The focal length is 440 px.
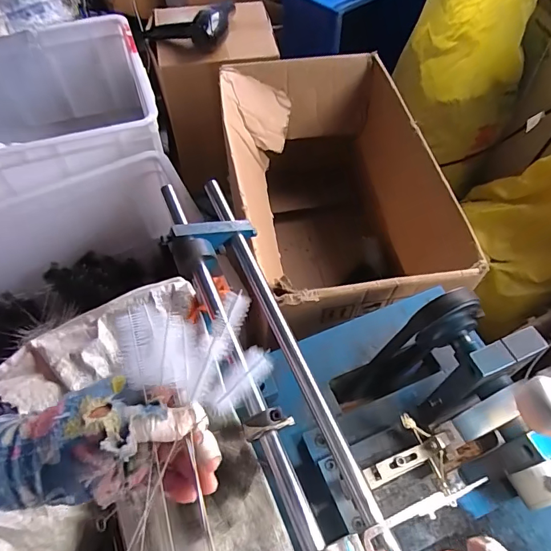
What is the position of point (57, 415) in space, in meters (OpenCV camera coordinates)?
(-0.133, 0.085, 0.267)

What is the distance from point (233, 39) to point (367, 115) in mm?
482

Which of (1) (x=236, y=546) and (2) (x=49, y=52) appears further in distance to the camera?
(2) (x=49, y=52)

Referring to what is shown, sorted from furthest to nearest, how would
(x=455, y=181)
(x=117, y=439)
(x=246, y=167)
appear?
(x=455, y=181) → (x=246, y=167) → (x=117, y=439)

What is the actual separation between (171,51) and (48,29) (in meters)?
0.279

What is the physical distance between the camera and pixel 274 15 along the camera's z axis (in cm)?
139.7

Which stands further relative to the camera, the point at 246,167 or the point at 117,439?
the point at 246,167

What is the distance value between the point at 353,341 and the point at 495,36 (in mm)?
717

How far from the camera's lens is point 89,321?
565mm

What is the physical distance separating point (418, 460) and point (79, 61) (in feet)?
3.726

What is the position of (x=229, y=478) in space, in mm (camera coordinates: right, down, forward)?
(-42, 185, 401)

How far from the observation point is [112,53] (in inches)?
42.04

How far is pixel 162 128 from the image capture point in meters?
1.664

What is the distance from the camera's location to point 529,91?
1.036 m

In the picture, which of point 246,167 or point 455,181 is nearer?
point 246,167

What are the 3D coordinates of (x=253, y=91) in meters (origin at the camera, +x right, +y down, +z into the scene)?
(-0.042, -0.354, 0.846)

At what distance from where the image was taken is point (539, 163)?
3.027 ft

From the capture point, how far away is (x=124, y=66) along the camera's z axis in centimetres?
110.9

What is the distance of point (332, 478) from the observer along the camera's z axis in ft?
1.273

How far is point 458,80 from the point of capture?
925 millimetres

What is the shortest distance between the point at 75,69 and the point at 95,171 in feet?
1.340

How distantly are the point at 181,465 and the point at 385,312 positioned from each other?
292 mm

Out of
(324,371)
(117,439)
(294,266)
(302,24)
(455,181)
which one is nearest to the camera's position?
(117,439)
